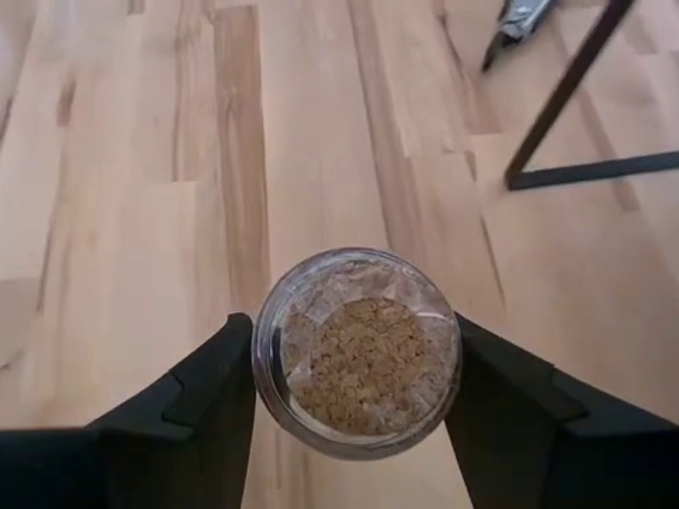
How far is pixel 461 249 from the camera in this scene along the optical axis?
27.0 centimetres

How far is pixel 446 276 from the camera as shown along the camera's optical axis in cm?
26.3

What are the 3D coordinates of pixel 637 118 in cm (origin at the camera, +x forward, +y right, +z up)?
(31.4, 19.4, 8.9)

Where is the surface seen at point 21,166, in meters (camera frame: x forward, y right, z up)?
(0.289, -0.210, 0.059)

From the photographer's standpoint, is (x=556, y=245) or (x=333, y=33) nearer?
(x=556, y=245)

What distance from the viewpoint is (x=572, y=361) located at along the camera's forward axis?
244mm

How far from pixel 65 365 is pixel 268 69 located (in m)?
0.233

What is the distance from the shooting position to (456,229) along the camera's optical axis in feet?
0.904

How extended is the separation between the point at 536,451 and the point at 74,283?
26.1 centimetres

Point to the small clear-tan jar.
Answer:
(360, 351)

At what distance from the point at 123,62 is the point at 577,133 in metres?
0.320

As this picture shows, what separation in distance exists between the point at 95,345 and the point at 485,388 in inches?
8.88

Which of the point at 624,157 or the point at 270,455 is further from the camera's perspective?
the point at 624,157

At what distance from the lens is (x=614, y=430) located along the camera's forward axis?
2.33 inches

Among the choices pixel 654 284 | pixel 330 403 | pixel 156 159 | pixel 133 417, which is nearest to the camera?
pixel 133 417

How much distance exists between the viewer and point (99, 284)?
0.255 m

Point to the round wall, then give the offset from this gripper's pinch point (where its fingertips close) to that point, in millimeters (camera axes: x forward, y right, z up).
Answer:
[268,352], offset (-26, -16, 1)

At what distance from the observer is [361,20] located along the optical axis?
0.352 meters

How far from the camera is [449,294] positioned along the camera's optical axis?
0.845 ft
